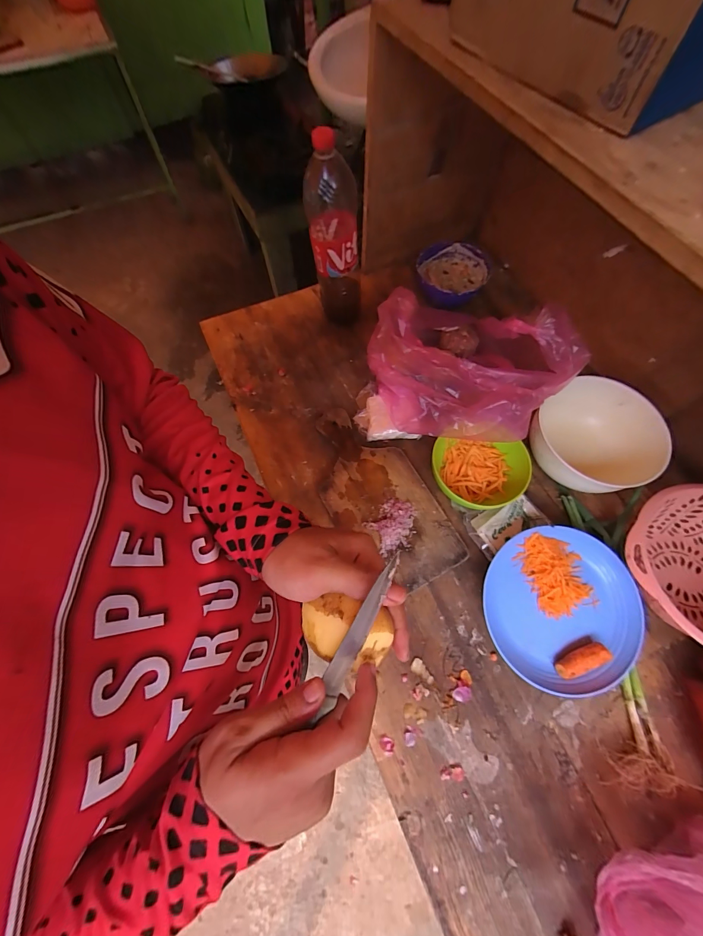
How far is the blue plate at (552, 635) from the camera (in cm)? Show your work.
Edge pixels: (564, 525), (564, 698)
Real span ≈ 25.6 cm
Apparent span = 698 − 525 = 173 px
Focal length ≈ 350 px
Depth = focal length × real span / apparent span = 350 × 25.6 / 173 = 51.8 cm
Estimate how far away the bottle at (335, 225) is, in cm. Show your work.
Edge pixels: (328, 126), (332, 322)
Real span ≈ 34.8 cm
Apparent span = √((332 − 328)² + (322 − 126)²) = 196 px
Depth = focal length × real span / apparent span = 350 × 34.8 / 196 = 62.1 cm
